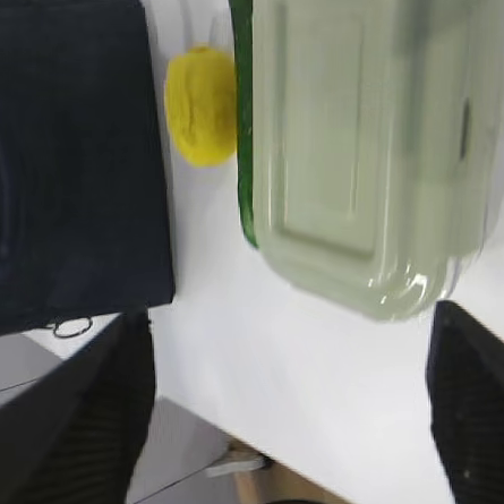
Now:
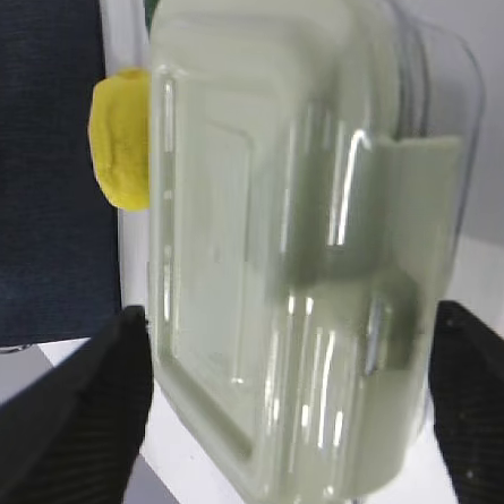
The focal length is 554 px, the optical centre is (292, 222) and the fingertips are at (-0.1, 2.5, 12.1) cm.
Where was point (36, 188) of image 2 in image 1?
[106, 169]
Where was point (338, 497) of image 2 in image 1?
[444, 256]
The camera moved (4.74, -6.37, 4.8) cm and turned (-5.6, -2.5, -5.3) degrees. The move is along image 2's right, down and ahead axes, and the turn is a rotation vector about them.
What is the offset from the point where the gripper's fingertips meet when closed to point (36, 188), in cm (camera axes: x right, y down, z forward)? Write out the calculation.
Same point in image 1: (106, 169)
Lens distortion: small
With the camera's turn undone = (106, 169) rotated by (5.6, 2.5, 5.3) degrees = (138, 99)
Disparity in x = 138 - 36 = 102 px
Pixels from centre = 138 - 292 = -154 px
Depth = (focal length · move right - pixels from centre · move ahead) / disparity = (554 · 4.74 - (-154) · 4.8) / 102 = (2625.96 - (-739.2)) / 102 = 3365.16 / 102 = 33.0 cm
Right of the camera ≈ -15.1 cm
Down from the camera ≈ -2.0 cm
Offset = (right, down, depth) - fingertips = (-15.1, -2.0, 33.0) - (-0.1, 2.5, 12.1) = (-15.0, -4.5, 20.9) cm
Would closing now pinch that exact spot? no
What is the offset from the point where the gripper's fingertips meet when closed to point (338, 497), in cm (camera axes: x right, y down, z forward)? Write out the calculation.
Same point in image 1: (444, 256)
Lens distortion: small
With the camera's turn undone = (444, 256) rotated by (5.6, 2.5, 5.3) degrees = (469, 217)
Disparity in y = 217 - 497 = -280 px
Pixels from centre = 217 - 222 = -5 px
Depth = (focal length · move down - pixels from centre · move ahead) / disparity = (554 · (-6.37) - (-5) · 4.8) / (-280) = (-3528.98 - (-24)) / (-280) = -3504.98 / (-280) = 12.5 cm
Right of the camera = (x - centre x) · depth / focal length = (338 - 292) · 12.5 / 554 = 1.0 cm
Down from the camera = (y - centre y) · depth / focal length = (497 - 222) · 12.5 / 554 = 6.2 cm
Offset = (right, down, depth) - fingertips = (1.0, 6.2, 12.5) - (-0.1, 2.5, 12.1) = (1.1, 3.7, 0.4) cm
Would closing now pinch that exact spot? no
